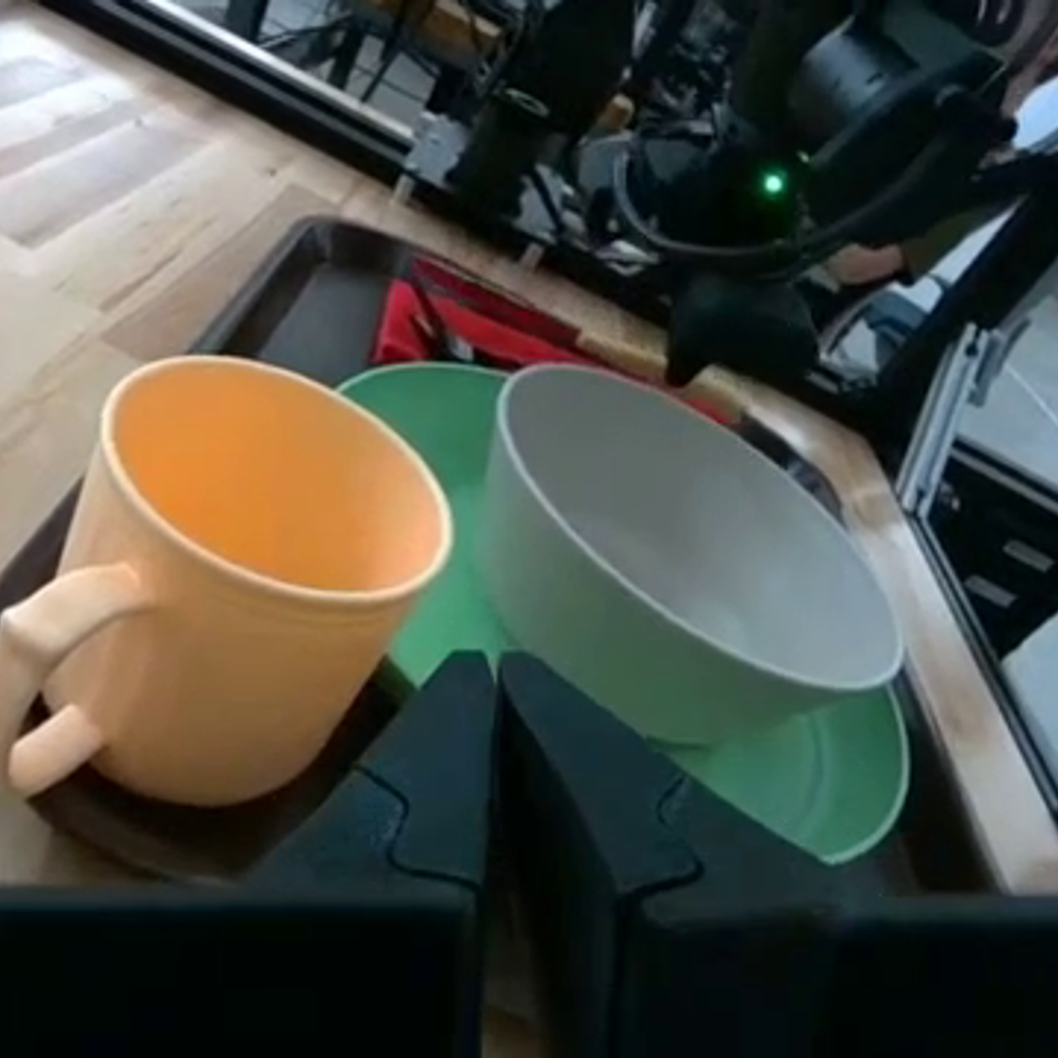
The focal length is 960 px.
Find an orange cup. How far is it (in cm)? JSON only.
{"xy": [257, 542], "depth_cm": 28.7}
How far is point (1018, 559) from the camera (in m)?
0.800
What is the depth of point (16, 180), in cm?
47.2
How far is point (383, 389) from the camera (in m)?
0.403
